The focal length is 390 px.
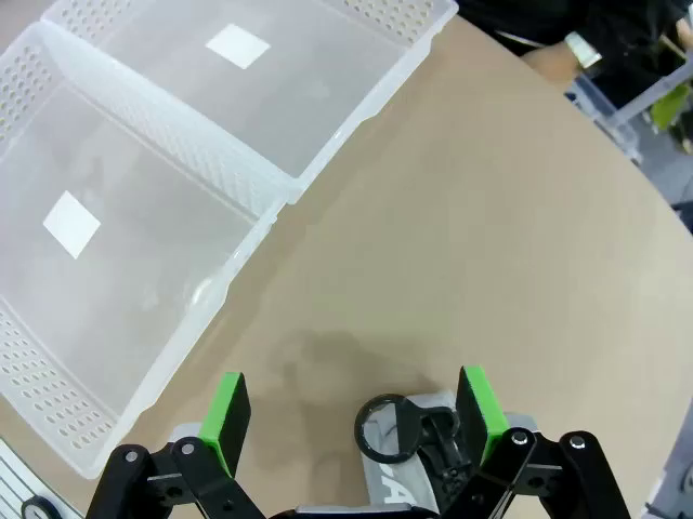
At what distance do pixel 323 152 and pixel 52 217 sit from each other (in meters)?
0.232

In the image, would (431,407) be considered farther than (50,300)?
No

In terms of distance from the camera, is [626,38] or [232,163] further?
[626,38]

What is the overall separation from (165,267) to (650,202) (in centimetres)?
49.8

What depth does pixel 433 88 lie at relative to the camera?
1.071 ft

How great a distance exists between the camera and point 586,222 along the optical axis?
0.332 meters

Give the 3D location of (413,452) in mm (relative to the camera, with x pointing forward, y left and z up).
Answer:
(205, -38, -106)

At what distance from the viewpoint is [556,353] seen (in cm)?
30.6

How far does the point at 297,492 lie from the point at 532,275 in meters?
0.260

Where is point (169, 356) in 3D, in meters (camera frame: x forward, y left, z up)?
(0.192, 0.095, -0.048)

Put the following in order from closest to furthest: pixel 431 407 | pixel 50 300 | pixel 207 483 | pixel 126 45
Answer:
pixel 207 483, pixel 431 407, pixel 50 300, pixel 126 45

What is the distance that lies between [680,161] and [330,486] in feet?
7.980

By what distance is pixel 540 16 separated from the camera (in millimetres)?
372

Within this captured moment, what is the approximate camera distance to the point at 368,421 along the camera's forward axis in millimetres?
215

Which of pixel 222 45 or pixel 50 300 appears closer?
pixel 50 300

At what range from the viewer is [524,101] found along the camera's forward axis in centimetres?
34.2

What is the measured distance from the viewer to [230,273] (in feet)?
0.674

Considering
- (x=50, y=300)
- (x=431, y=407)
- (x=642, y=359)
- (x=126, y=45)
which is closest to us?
(x=431, y=407)

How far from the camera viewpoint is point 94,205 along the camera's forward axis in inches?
10.43

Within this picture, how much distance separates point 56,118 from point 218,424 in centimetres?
33.3

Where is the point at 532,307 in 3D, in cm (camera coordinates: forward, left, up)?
(30.8, -15.7, -3.5)

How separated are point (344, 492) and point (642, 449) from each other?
33.0 centimetres

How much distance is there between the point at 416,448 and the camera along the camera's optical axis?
0.205 m
